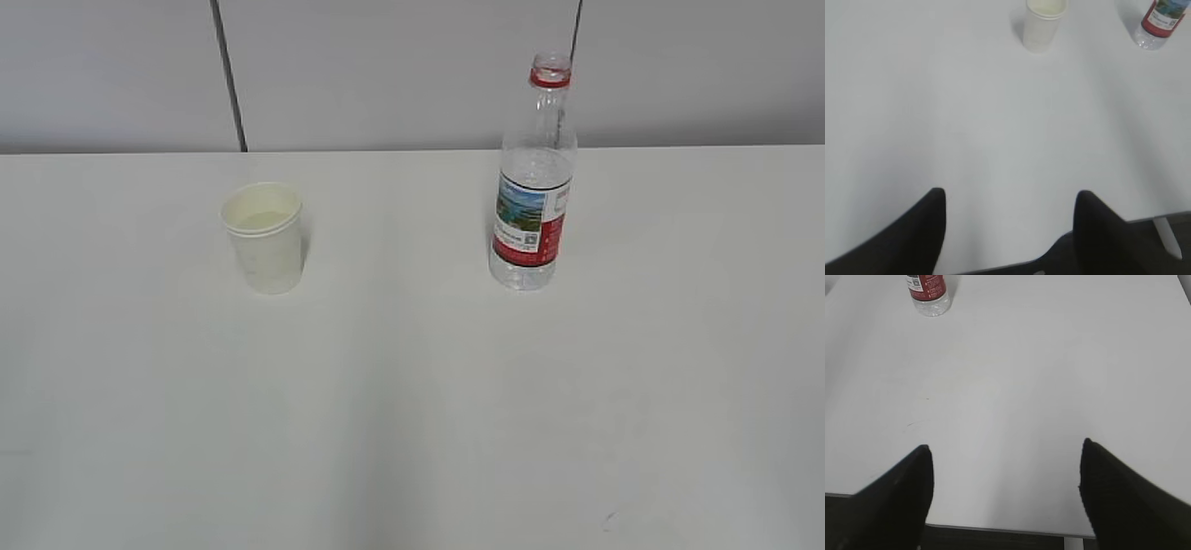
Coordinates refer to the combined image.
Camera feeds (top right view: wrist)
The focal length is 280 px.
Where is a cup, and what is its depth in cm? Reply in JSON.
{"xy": [1042, 24], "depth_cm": 46.2}
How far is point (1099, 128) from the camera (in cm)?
45.1
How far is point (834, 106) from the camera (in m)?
0.417
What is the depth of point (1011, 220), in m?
0.353
